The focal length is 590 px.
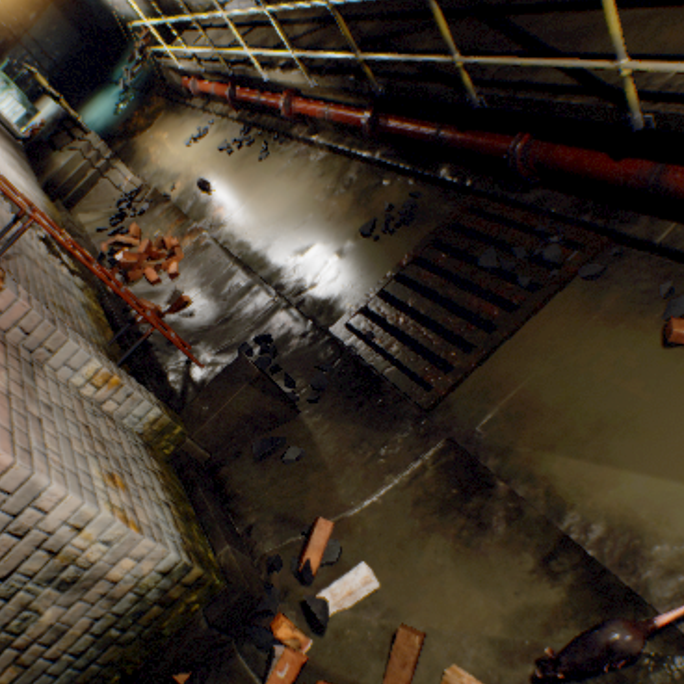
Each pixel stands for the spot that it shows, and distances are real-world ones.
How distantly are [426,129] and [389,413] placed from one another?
8.64ft

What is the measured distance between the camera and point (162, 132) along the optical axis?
12.1m

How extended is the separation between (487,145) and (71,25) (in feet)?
76.6

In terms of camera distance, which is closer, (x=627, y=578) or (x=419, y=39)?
(x=627, y=578)

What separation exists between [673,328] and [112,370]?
3.21m

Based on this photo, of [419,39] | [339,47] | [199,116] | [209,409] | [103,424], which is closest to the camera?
[103,424]

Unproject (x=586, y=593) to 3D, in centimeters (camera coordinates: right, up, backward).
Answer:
(109, -116, -275)

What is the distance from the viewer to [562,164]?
418cm

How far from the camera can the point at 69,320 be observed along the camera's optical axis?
4.73 metres

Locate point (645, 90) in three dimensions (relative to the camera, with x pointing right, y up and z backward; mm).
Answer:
(1499, 1242, -3395)

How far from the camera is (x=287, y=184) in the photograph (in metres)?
7.42

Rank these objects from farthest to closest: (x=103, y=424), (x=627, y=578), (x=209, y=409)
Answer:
(x=209, y=409) → (x=103, y=424) → (x=627, y=578)

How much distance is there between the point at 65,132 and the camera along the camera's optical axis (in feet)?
41.3

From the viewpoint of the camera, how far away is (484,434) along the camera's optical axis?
3.74 metres

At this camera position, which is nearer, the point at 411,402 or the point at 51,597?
the point at 51,597

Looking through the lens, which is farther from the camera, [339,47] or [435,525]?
[339,47]

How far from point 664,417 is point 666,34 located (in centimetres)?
203

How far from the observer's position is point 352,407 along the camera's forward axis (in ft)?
13.9

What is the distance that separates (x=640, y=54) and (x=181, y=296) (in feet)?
14.2

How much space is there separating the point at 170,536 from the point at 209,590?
0.38m

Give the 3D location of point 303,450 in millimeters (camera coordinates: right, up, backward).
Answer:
(-279, -764, -4051)

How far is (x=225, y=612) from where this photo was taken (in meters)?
2.97

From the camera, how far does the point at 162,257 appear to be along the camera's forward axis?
767cm
